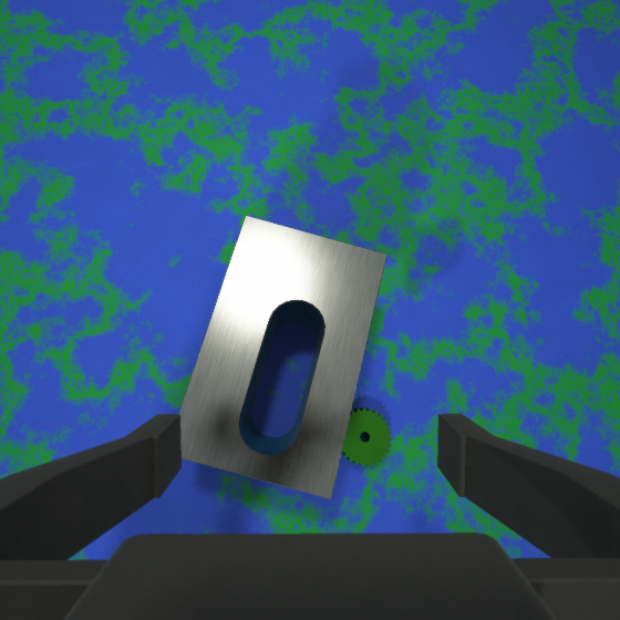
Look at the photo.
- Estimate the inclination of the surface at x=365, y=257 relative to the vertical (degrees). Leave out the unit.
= 90
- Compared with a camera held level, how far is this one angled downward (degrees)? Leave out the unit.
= 77
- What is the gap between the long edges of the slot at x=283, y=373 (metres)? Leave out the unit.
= 0.037
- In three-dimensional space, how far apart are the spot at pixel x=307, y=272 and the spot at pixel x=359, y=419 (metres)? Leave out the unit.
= 0.126
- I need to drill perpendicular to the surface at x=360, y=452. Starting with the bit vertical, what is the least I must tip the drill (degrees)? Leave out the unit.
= 0
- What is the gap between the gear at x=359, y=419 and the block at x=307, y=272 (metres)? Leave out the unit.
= 0.005
